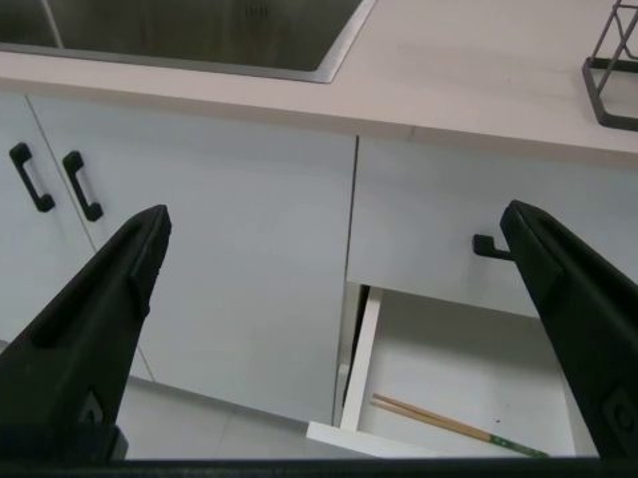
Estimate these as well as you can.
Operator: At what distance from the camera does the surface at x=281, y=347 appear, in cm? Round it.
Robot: about 71 cm
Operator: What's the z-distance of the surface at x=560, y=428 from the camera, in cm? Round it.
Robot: about 61 cm
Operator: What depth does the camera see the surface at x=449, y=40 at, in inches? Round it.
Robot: about 23 in
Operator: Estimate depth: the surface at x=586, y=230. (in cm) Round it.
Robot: about 44 cm
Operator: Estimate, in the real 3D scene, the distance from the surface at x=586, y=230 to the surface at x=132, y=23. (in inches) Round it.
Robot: about 35 in
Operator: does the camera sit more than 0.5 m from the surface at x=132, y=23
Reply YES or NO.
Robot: YES
